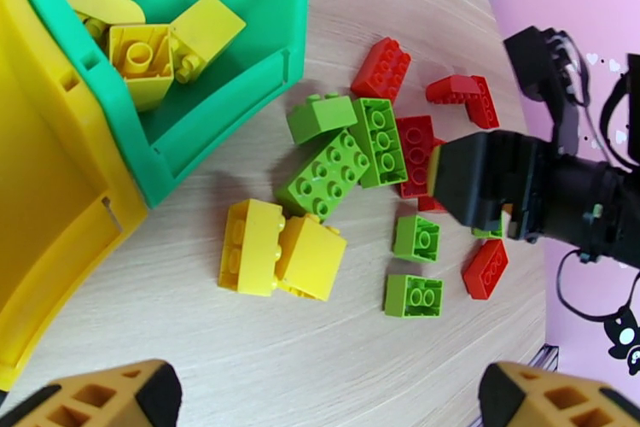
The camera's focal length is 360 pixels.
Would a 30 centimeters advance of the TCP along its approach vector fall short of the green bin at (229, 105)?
No.
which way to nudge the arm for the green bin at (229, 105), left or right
Left.
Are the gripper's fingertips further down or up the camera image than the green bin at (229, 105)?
Down.
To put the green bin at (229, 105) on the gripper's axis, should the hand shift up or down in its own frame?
Up.
